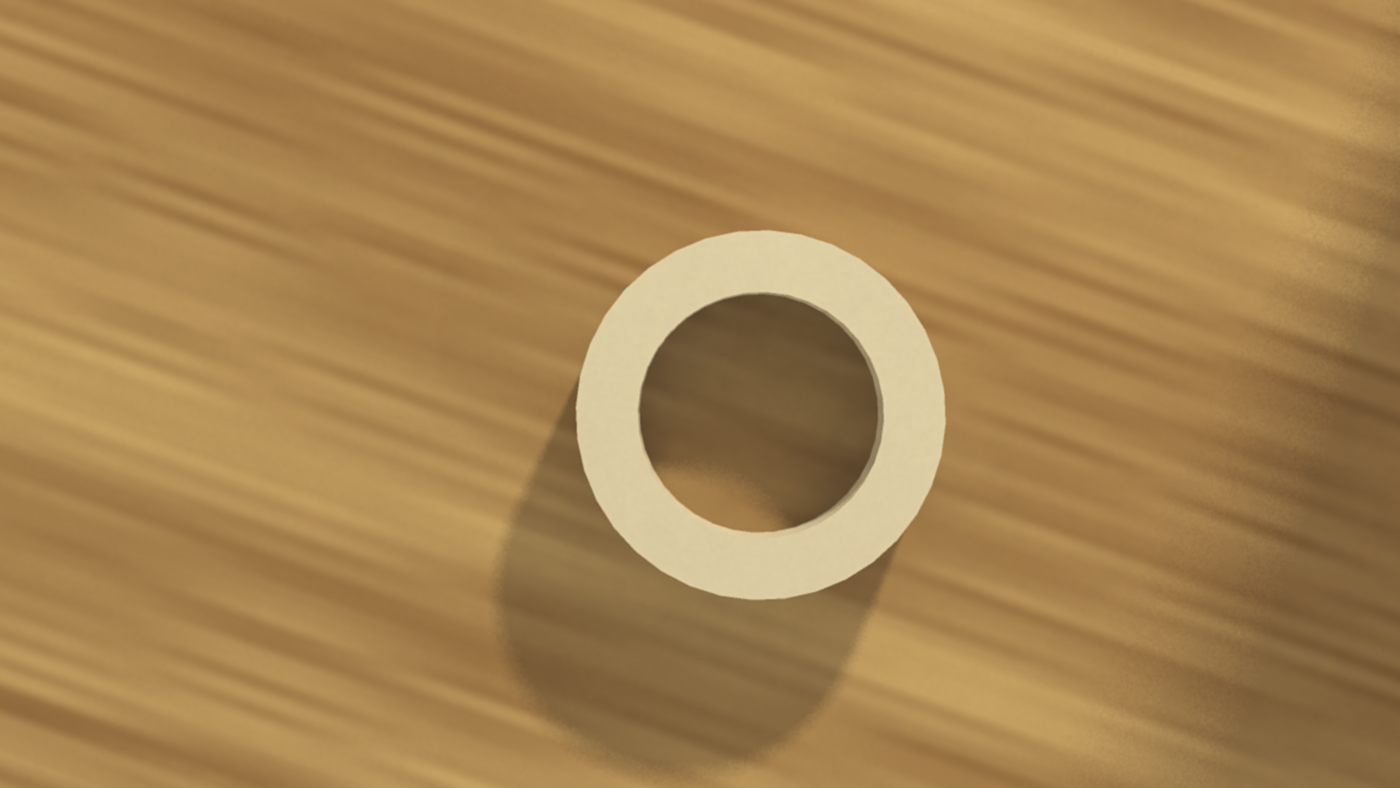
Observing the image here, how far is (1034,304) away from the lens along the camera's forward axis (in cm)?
60.7

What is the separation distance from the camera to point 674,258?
1.930 ft

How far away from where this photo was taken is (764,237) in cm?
58.8

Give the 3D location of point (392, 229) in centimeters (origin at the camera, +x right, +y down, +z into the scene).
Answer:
(-4.1, -2.2, 60.7)

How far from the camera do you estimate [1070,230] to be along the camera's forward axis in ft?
1.992

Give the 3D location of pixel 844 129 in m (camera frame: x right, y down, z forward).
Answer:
(0.019, -0.035, 0.607)

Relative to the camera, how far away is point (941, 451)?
0.588 m

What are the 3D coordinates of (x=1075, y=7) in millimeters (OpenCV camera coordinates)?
(50, -52, 607)

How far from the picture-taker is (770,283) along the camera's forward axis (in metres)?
0.588

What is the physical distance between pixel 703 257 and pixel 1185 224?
67 mm

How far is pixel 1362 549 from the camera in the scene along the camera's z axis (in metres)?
0.608

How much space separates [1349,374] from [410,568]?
128 millimetres

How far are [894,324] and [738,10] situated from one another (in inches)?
1.99

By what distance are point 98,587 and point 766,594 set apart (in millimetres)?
91

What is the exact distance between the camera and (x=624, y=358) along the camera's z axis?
588 mm

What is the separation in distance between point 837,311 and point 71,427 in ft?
0.344

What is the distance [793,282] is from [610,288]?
0.101ft

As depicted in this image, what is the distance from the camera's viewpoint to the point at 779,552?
23.17 inches
